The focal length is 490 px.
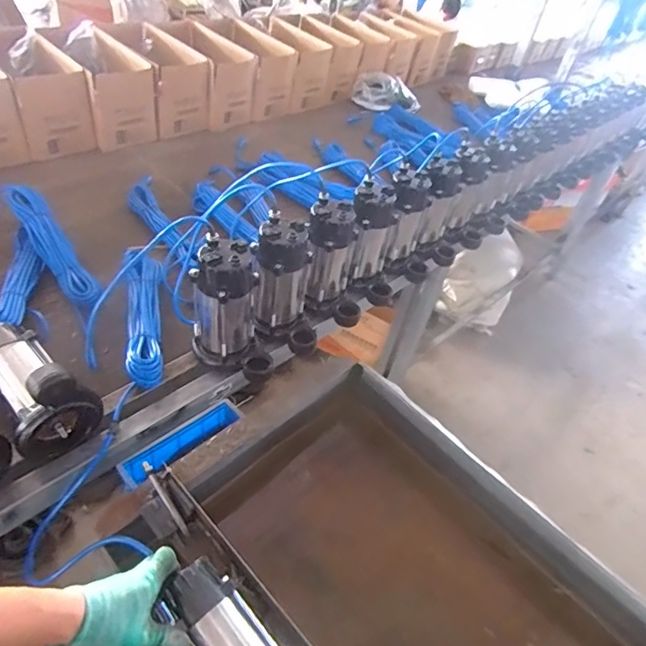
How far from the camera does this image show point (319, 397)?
95.1 cm

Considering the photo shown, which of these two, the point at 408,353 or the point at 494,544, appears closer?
the point at 494,544

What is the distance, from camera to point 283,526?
101.3cm

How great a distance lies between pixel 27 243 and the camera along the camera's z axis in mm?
1005

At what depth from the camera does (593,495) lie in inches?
71.89

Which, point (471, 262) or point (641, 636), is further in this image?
point (471, 262)

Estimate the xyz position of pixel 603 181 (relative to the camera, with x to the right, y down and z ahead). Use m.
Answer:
(1.373, -0.693, 2.390)

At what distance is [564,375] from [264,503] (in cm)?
168.1

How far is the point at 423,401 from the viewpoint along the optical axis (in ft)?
6.342

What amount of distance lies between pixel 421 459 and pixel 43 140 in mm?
1254

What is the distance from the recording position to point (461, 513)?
2.968 ft

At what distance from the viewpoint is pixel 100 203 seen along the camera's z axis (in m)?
1.508

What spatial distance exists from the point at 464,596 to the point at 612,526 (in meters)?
1.174

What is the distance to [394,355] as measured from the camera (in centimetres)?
167.4

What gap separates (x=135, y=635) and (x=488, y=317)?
199.6 centimetres

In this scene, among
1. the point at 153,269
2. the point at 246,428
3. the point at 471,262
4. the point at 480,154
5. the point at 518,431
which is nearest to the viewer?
the point at 246,428

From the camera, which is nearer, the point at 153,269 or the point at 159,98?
the point at 153,269

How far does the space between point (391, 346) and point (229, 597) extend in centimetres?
115.4

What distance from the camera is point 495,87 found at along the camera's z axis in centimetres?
209.4

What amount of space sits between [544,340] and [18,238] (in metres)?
2.118

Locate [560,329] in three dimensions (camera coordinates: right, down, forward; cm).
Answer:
(114.9, 2.9, 236.1)

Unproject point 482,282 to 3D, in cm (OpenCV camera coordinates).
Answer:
(75.7, -19.3, 231.8)

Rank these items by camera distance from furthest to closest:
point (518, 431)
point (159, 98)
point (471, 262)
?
point (471, 262) → point (518, 431) → point (159, 98)
